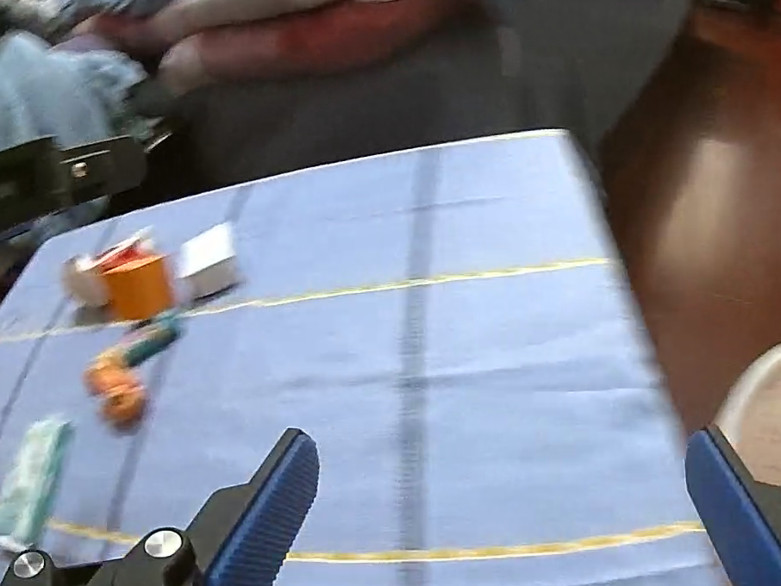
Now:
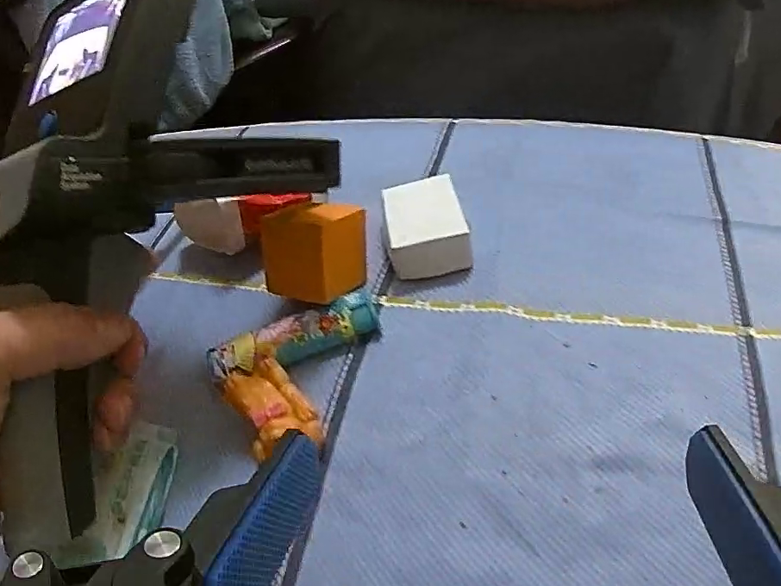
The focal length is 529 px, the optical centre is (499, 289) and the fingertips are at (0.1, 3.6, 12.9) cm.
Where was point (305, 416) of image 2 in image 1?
[132, 384]
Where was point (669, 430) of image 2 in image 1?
[343, 357]
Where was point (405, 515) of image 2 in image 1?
[183, 434]
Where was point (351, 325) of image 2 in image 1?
[161, 330]
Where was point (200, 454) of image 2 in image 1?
[83, 424]
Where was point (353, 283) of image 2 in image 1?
[163, 304]
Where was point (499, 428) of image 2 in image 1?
[239, 374]
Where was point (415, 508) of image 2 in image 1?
[189, 428]
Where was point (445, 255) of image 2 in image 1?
[219, 275]
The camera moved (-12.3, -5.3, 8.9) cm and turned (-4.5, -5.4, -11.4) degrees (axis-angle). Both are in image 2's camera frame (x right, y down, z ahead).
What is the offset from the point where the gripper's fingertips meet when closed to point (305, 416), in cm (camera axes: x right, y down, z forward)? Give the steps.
In image 1: (132, 384)
Lens distortion: noticeable, but triangulation still works here
Corrected for the turn = (132, 384) rotated by (4.5, 5.4, 11.4) degrees = (196, 273)
Shift in y = 273 - 416 = -143 px
Pixels from centre = 273 - 289 = -16 px
Depth = (focal length * move down - pixels from centre * move ahead) / shift = (529 * (-5.3) - (-16) * 8.9) / (-143) = (-2803.7 - (-142.4)) / (-143) = -2661.3 / (-143) = 18.6 cm
Right of the camera ~ -7.3 cm
Down from the camera ~ 4.8 cm
Offset = (right, down, depth) - fingertips = (-7.3, 4.8, 18.6) - (0.1, 3.6, 12.9) = (-7.4, 1.2, 5.7) cm
Would closing now pinch that exact spot? no
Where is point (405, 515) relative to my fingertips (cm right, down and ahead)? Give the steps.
In image 1: (183, 434)
Lens distortion: noticeable, but triangulation still works here
Corrected for the turn = (183, 434) rotated by (4.5, 5.4, 11.4) degrees = (234, 328)
Shift in y = 328 - 515 = -187 px
Pixels from centre = 328 - 289 = 39 px
Depth = (focal length * move down - pixels from centre * move ahead) / shift = (529 * (-5.3) - 39 * 8.9) / (-187) = (-2803.7 - 347.1) / (-187) = -3150.8 / (-187) = 16.8 cm
Right of the camera ~ -3.2 cm
Down from the camera ~ 7.8 cm
Offset = (right, down, depth) - fingertips = (-3.2, 7.8, 16.8) - (0.1, 3.6, 12.9) = (-3.3, 4.2, 3.9) cm
Would closing now pinch that exact spot? no
